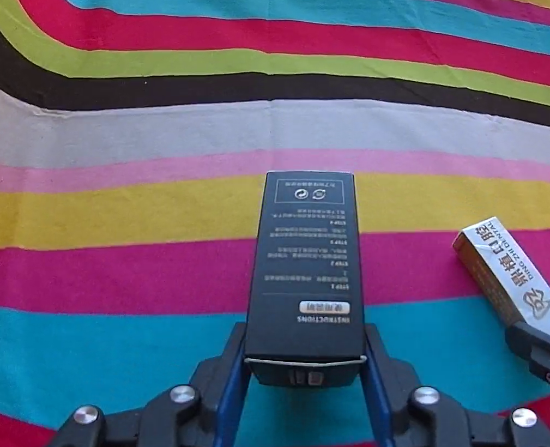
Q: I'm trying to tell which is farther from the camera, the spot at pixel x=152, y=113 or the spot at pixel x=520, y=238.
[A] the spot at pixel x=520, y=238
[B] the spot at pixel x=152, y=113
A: B
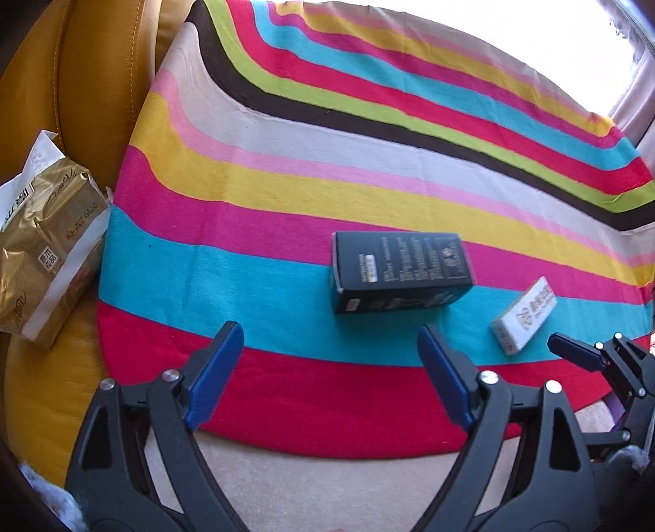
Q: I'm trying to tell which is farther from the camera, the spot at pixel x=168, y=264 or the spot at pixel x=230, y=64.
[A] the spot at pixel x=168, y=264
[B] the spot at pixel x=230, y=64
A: B
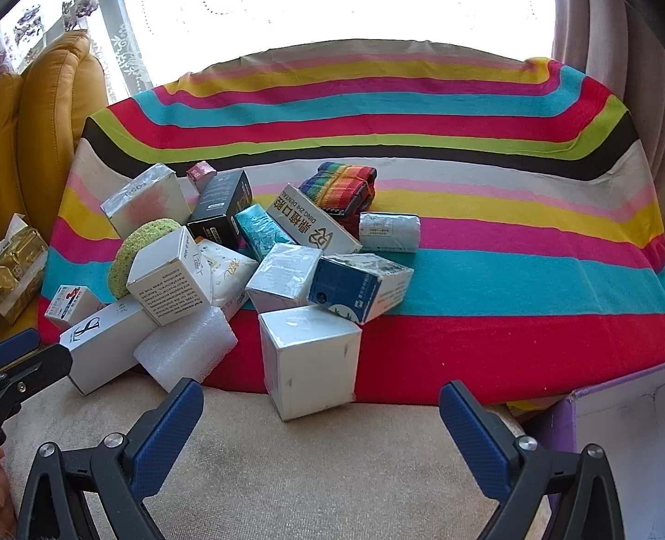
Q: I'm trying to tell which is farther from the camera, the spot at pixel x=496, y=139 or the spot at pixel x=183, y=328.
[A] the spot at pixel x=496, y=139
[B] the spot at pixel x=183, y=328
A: A
